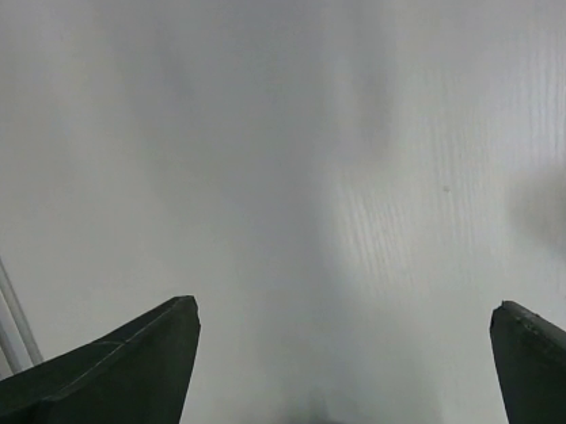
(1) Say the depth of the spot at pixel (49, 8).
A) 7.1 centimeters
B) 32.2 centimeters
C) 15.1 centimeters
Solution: B)
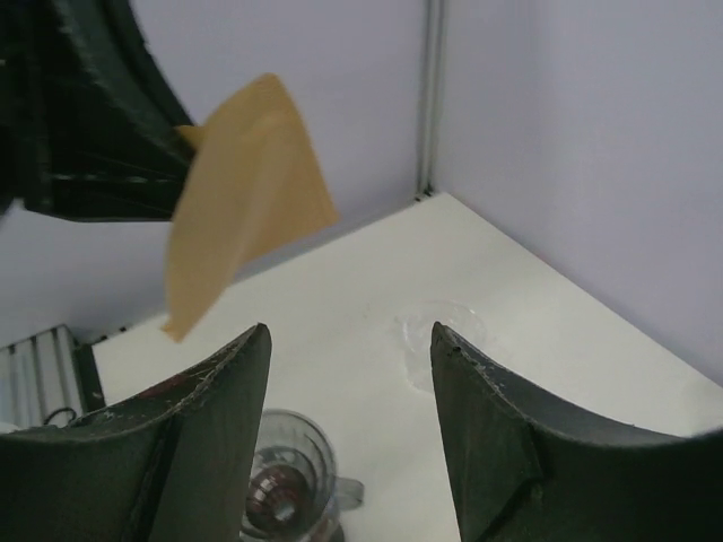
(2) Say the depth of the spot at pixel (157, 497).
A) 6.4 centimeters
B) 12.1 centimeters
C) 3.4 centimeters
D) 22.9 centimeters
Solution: A)
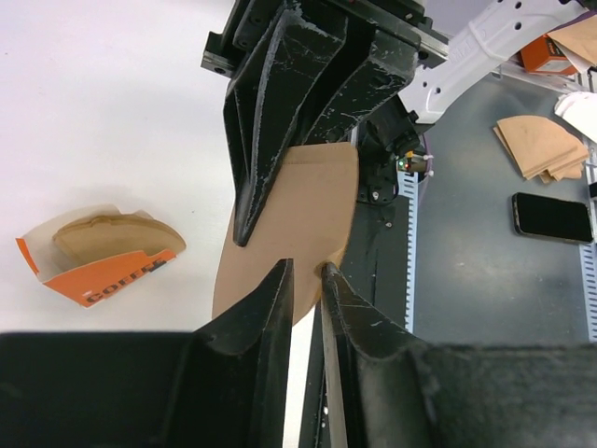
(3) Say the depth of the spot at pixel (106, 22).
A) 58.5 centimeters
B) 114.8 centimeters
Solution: A)
